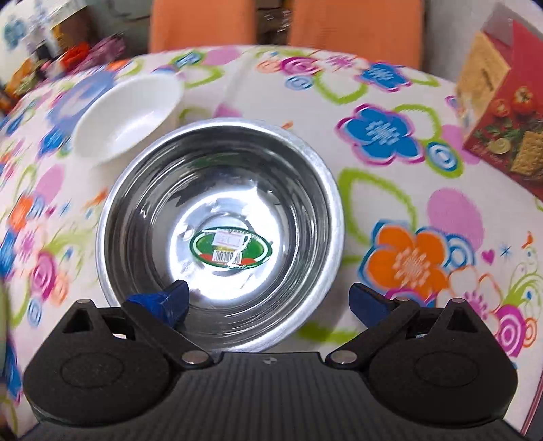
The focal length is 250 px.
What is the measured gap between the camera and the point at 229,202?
0.150 metres

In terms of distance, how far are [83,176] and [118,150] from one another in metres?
0.048

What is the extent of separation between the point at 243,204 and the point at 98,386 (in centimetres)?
12.4

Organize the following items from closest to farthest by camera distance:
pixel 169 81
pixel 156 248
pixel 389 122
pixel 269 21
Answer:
pixel 156 248 < pixel 169 81 < pixel 389 122 < pixel 269 21

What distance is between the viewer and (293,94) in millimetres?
234

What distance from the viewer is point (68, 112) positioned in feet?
0.750

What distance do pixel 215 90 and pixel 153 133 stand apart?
0.397 feet

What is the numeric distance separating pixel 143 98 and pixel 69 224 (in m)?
0.141

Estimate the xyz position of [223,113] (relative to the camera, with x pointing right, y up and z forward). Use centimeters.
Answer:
(-4.7, 10.4, 22.5)

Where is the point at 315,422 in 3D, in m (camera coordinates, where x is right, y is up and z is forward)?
(0.008, -0.037, 0.036)

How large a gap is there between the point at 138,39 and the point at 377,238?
1676mm

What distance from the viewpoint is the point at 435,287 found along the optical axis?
149 mm

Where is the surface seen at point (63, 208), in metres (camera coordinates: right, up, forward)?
(-0.208, 0.014, 0.190)

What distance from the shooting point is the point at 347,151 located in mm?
200

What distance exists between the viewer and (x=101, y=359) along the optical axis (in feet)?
0.148

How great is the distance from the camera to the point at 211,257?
144mm

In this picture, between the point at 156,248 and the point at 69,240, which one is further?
the point at 69,240

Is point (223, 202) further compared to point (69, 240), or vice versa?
point (69, 240)

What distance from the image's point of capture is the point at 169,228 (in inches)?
5.82

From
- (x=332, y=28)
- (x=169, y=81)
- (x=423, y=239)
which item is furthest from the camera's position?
(x=332, y=28)

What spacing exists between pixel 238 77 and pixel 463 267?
28.9 cm

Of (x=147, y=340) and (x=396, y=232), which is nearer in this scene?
(x=147, y=340)

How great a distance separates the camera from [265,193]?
146 mm
